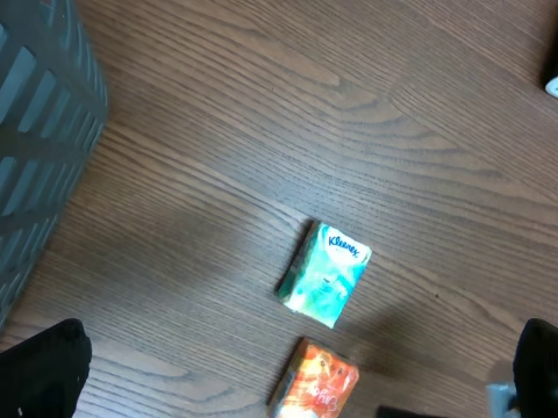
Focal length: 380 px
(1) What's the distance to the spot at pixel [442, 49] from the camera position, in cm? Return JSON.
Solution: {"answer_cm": 35.0}
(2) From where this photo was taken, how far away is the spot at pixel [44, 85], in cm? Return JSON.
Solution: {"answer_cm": 15.5}
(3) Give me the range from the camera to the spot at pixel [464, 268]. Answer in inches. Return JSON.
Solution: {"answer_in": 14.3}
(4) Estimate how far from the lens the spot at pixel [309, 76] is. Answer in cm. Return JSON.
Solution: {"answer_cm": 32.7}
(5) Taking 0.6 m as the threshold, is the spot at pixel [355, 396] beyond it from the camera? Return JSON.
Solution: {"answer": false}
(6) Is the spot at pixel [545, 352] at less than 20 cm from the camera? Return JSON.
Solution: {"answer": true}
